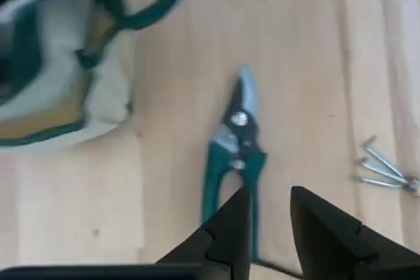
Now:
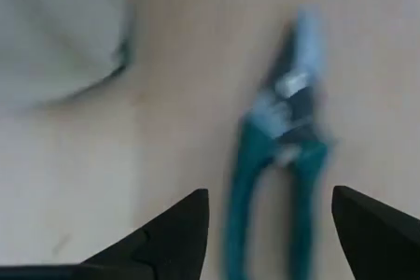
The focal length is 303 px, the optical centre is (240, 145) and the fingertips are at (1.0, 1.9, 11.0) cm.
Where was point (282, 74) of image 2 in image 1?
[234, 113]
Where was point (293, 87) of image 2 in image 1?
[243, 120]
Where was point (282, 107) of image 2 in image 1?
[235, 134]
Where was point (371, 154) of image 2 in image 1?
[292, 159]
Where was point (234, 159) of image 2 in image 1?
[206, 168]
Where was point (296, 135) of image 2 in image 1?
[244, 151]
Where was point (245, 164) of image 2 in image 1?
[212, 171]
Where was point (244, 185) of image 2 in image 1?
[213, 184]
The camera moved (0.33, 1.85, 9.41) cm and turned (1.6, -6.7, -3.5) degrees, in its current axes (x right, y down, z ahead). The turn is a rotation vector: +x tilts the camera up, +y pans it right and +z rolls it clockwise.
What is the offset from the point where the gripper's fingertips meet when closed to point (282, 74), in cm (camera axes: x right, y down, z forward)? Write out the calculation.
Same point in image 1: (234, 113)
Lens distortion: small
Without the rotation = (234, 113) rotated by (-1.6, 6.7, 3.5) degrees = (271, 122)
Disparity in y = 122 − 74 = 48 px
Pixels from centre = 122 − 145 = -23 px
Depth = (focal length × move down − pixels from centre × move ahead) ÷ disparity = (303 × 1.85 − (-23) × 9.41) ÷ 48 = (560.55 − (-216.43)) ÷ 48 = 776.98 ÷ 48 = 16.2 cm
Right of the camera = (x − centre x) × depth ÷ focal length = (282 − 240) × 16.2 ÷ 303 = 2.2 cm
Down from the camera = (y − centre y) × depth ÷ focal length = (74 − 145) × 16.2 ÷ 303 = -3.8 cm
From the fingertips = (right, down, depth) − fingertips = (2.2, -3.8, 16.2) − (1.0, 1.9, 11.0) = (1.2, -5.7, 5.2) cm
Would the fingertips close on that exact spot? no
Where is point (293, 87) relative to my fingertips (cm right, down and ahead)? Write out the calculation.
Same point in image 1: (243, 120)
Lens distortion: small
Without the rotation = (243, 120) rotated by (-1.6, 6.7, 3.5) degrees = (280, 130)
Disparity in y = 130 − 87 = 43 px
Pixels from centre = 130 − 145 = -15 px
Depth = (focal length × move down − pixels from centre × move ahead) ÷ disparity = (303 × 1.85 − (-15) × 9.41) ÷ 43 = (560.55 − (-141.15)) ÷ 43 = 701.7 ÷ 43 = 16.3 cm
Right of the camera = (x − centre x) × depth ÷ focal length = (293 − 240) × 16.3 ÷ 303 = 2.9 cm
Down from the camera = (y − centre y) × depth ÷ focal length = (87 − 145) × 16.3 ÷ 303 = -3.1 cm
From the fingertips = (right, down, depth) − fingertips = (2.9, -3.1, 16.3) − (1.0, 1.9, 11.0) = (1.9, -5.0, 5.3) cm
Would the fingertips close on that exact spot? no
